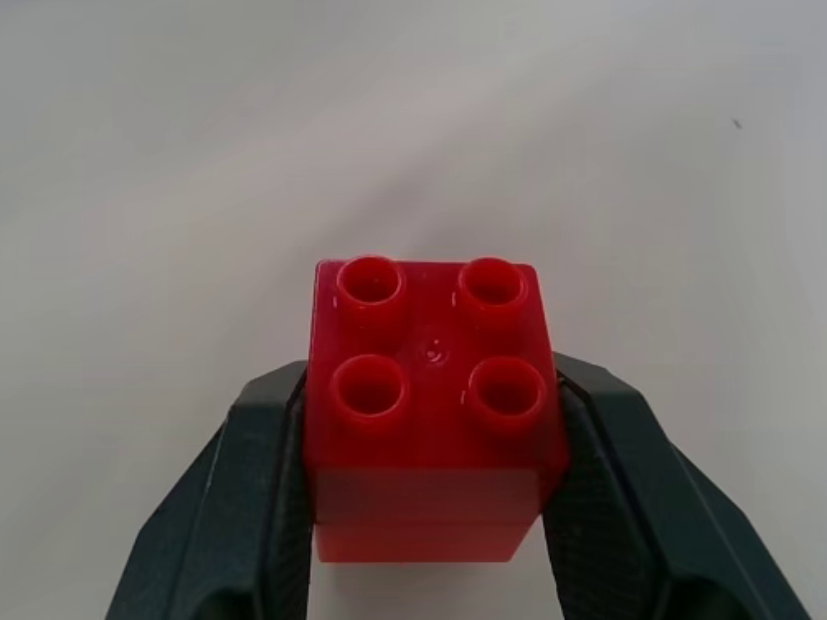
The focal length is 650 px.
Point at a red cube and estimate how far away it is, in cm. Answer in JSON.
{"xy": [438, 452], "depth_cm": 7.4}
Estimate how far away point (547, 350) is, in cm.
8.3
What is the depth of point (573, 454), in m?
0.074
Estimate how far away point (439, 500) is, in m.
0.081
